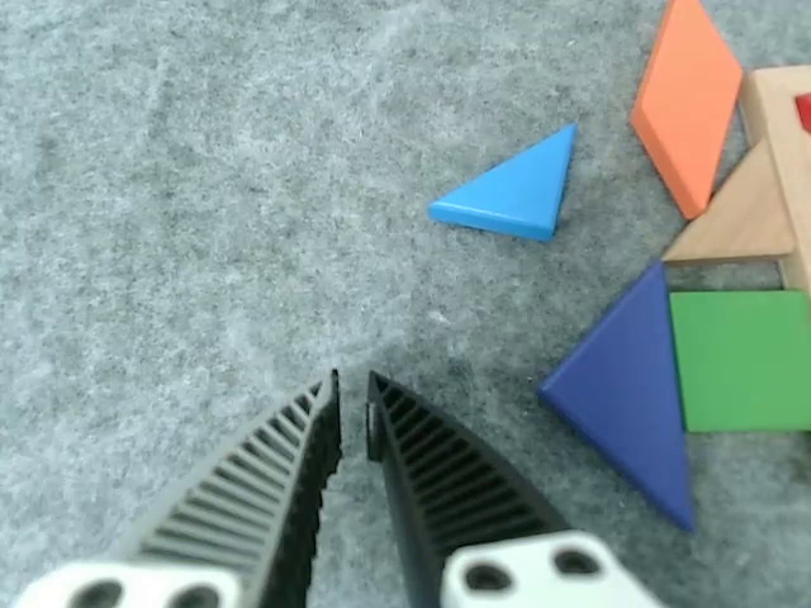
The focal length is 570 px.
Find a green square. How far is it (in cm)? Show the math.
Position in the image: (743, 360)
Edge pixels: (739, 292), (741, 431)
Apparent span = sqrt((741 - 739)^2 + (431 - 292)^2) = 139 px
Real span: about 3.6 cm
Depth = focal length * real span / apparent span = 570 * 3.6 / 139 = 14.8 cm
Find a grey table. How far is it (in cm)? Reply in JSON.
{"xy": [153, 191], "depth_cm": 17.1}
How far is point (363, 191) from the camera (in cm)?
17.0
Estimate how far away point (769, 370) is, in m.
0.148
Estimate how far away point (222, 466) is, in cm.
9.8
